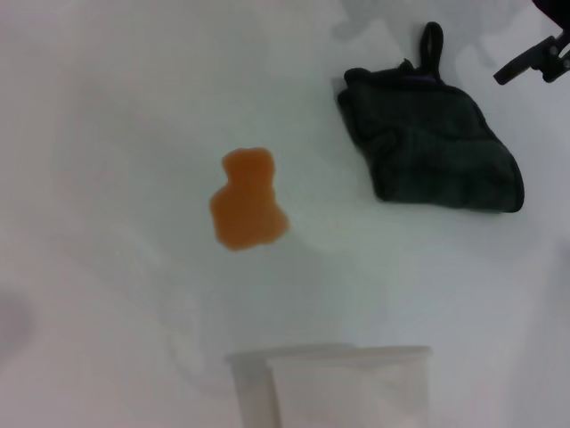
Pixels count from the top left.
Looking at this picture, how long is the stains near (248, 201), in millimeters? 55 millimeters end to end.
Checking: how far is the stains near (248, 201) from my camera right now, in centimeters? Roughly 29.1 centimeters from the viewpoint.
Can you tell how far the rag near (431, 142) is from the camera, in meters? Around 0.323 meters.
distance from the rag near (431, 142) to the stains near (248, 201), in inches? About 4.6 inches, straight-line.
